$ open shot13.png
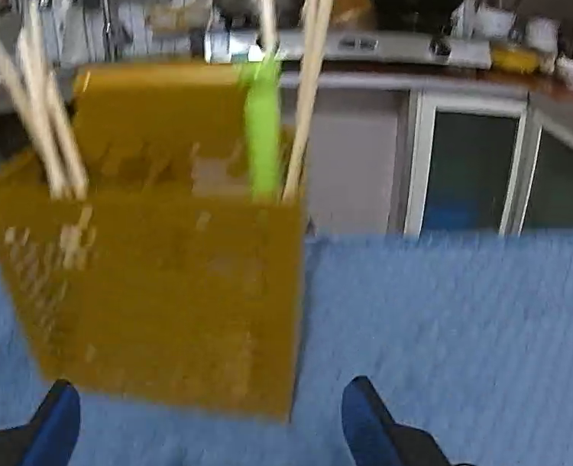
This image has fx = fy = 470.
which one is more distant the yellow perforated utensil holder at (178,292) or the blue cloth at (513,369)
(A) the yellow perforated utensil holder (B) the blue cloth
B
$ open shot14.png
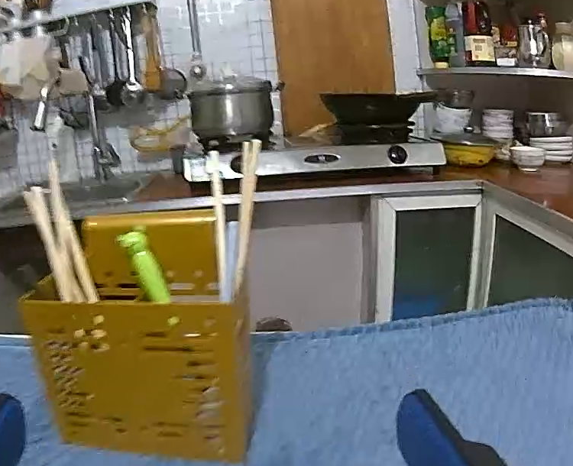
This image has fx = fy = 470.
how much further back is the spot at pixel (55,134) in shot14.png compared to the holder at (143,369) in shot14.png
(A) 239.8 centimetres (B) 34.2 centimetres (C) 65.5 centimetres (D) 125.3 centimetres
D
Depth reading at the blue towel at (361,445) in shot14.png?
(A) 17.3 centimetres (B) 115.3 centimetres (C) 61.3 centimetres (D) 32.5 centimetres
D
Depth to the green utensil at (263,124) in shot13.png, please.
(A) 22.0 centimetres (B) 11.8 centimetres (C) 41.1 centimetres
A
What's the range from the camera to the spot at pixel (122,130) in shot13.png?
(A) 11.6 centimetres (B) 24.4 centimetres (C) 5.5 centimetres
B
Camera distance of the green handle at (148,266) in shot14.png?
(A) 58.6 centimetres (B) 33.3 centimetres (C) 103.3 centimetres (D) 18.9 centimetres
B
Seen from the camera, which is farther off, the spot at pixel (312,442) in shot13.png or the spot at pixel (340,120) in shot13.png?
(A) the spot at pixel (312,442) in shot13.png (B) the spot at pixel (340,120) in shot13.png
B
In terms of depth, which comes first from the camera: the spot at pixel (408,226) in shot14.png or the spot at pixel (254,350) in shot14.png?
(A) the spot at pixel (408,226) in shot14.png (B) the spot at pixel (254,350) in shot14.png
B
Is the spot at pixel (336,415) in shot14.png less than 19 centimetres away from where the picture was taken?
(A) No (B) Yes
A
